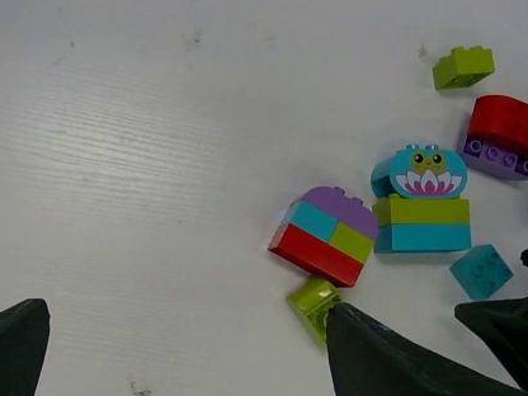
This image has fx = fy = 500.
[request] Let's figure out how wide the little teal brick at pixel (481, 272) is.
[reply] approx. 3.5 cm
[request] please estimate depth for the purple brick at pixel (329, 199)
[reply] approx. 35.5 cm
